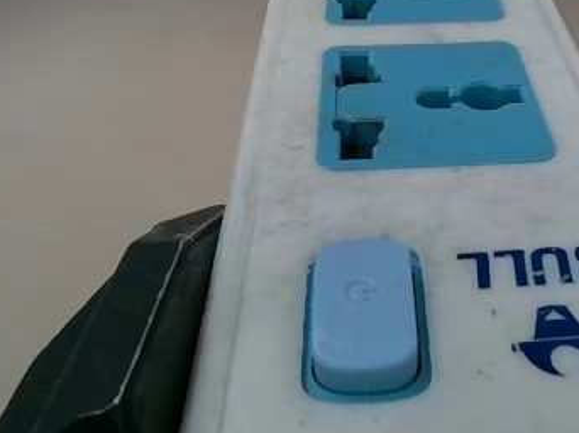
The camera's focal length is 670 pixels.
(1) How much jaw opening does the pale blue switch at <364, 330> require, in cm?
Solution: 1.0 cm
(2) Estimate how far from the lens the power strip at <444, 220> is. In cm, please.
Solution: 8.0 cm
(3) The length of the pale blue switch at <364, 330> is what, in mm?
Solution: 16 mm
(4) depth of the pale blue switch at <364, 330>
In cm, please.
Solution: 6.5 cm
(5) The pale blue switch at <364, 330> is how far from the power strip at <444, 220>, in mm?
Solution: 19 mm
